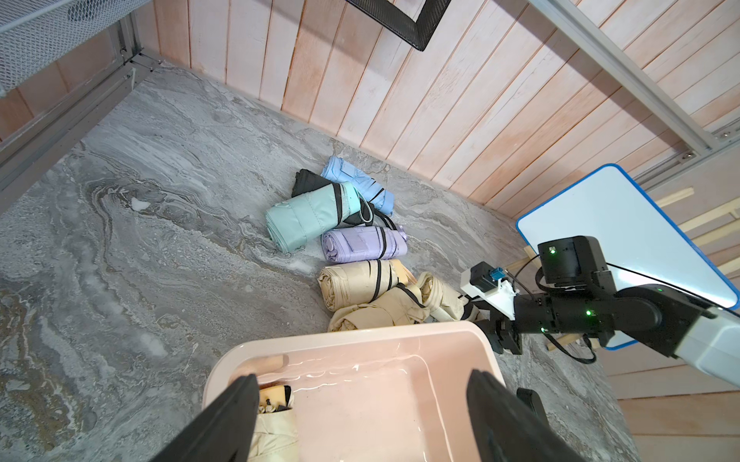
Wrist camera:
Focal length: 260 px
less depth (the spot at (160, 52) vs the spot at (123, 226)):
spot at (123, 226)
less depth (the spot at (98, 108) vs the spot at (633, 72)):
spot at (98, 108)
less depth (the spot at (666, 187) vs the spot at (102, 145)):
spot at (102, 145)
